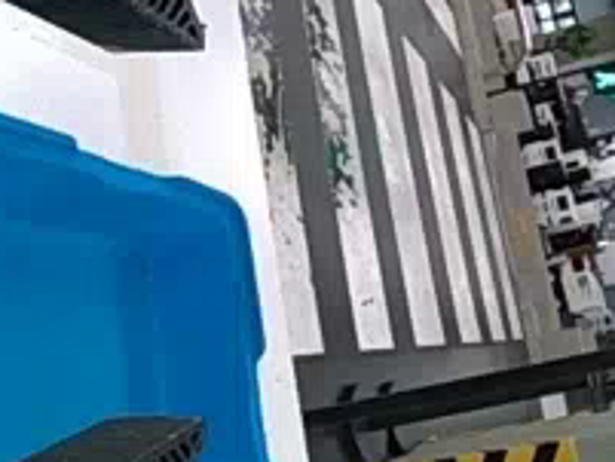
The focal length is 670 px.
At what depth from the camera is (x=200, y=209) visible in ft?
1.635

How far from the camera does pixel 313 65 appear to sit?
9.981 ft

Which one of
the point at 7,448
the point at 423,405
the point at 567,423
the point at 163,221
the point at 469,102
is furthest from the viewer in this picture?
the point at 469,102

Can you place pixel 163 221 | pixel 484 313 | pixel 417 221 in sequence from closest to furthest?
pixel 163 221, pixel 417 221, pixel 484 313

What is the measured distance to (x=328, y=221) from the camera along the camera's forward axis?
279.9 centimetres

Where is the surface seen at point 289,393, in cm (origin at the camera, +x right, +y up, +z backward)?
(-1.5, -15.9, -66.6)

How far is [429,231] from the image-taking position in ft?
13.503

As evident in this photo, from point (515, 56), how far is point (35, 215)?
7.230m

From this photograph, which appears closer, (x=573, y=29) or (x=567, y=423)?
(x=567, y=423)

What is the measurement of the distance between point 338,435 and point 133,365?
6.635 ft

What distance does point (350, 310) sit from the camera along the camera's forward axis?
2773mm

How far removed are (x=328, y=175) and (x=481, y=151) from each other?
13.177 ft

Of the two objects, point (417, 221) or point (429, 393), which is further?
point (417, 221)

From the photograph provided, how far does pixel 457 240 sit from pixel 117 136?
14.380 feet

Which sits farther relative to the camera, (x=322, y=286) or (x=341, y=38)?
(x=341, y=38)

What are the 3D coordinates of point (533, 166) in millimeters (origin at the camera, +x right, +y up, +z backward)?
(2579, 739, -7267)

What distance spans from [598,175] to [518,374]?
6.221 metres

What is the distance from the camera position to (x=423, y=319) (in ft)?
11.862

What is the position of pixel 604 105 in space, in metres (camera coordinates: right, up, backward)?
(3.270, 1.401, -6.879)

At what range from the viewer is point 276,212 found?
2398mm

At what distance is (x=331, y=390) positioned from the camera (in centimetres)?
245.8

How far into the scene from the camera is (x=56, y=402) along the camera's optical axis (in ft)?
1.423

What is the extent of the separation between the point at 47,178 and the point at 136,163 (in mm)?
155
